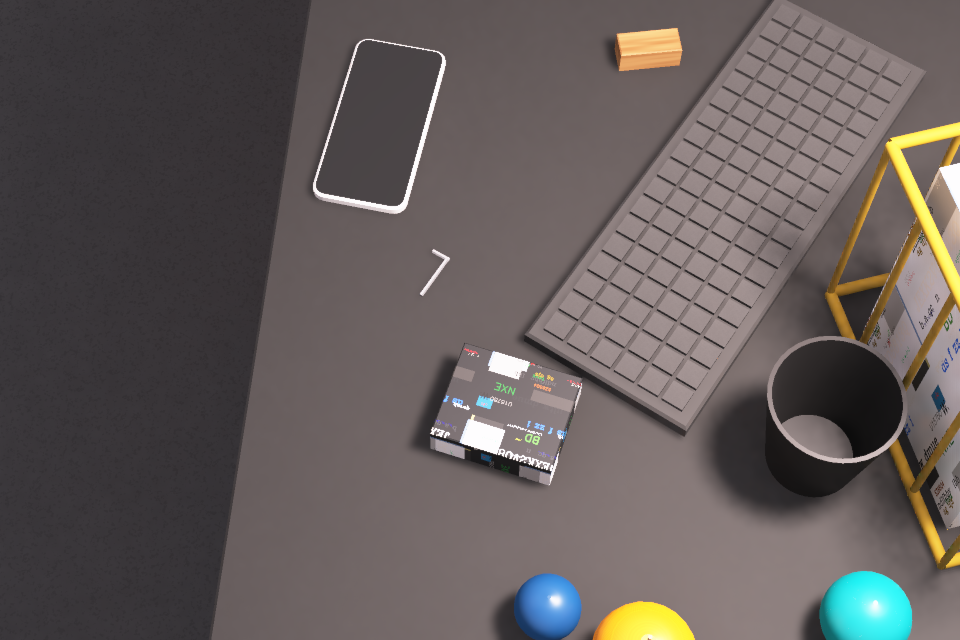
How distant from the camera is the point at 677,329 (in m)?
1.137

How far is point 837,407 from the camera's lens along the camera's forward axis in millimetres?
1106

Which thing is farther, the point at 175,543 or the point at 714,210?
the point at 175,543

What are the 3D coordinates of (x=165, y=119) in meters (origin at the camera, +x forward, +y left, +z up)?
(2.074, 0.396, 0.253)

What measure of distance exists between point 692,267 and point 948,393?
0.209 metres

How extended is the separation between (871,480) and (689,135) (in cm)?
28.7

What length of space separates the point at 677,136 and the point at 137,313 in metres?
0.925

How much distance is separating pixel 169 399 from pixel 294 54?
1.652 feet

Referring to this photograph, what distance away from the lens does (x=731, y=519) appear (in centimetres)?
109.1

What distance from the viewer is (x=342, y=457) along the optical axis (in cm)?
111.0

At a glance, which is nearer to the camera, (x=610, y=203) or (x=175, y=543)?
(x=610, y=203)

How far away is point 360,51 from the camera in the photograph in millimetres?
1255

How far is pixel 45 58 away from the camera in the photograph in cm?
211.6

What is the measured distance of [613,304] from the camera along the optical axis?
1146 millimetres

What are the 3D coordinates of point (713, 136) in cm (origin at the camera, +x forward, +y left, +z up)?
(121.5, -17.2, 13.5)

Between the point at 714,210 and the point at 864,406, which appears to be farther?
the point at 714,210

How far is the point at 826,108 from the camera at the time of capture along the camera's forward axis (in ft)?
4.026

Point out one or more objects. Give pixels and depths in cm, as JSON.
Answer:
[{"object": "hex key", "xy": [437, 271], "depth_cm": 117.4}, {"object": "phone", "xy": [379, 126], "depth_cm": 122.4}]
